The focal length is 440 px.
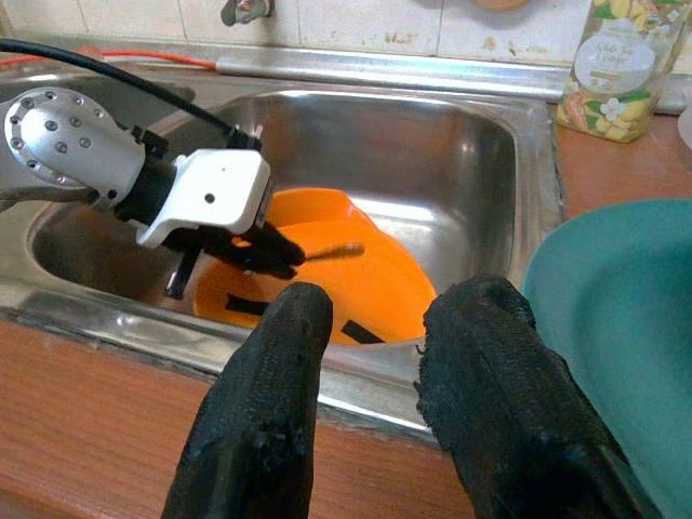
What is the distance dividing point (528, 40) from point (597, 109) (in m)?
0.152

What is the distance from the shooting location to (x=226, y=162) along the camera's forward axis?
0.248 meters

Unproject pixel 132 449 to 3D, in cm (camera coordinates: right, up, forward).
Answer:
(-8.5, -7.8, 17.3)

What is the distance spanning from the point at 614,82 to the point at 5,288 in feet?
1.573

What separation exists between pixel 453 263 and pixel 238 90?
341 mm

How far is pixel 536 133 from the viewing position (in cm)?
40.2

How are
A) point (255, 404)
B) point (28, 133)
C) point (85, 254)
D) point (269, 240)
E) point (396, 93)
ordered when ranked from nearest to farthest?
point (255, 404), point (28, 133), point (269, 240), point (85, 254), point (396, 93)

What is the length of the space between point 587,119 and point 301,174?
12.83 inches

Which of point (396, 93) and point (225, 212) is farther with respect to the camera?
point (396, 93)

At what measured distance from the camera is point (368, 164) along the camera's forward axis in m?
0.538

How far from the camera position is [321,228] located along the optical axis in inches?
18.24

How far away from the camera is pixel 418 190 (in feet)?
1.707

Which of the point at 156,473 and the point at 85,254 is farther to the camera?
the point at 85,254

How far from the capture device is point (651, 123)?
42.8 centimetres

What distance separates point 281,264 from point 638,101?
1.105ft

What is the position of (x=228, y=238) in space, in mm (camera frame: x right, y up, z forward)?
(-78, 11, 289)

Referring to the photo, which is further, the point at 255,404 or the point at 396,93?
the point at 396,93

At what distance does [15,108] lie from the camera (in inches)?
8.94

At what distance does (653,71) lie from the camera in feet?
1.182

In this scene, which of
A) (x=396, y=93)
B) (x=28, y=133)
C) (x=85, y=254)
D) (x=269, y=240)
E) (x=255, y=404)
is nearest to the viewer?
(x=255, y=404)

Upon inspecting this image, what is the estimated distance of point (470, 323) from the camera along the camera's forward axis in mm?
81

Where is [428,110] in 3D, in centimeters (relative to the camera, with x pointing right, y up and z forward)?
(9.3, 16.0, 48.3)

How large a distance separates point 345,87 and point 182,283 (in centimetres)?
34.1
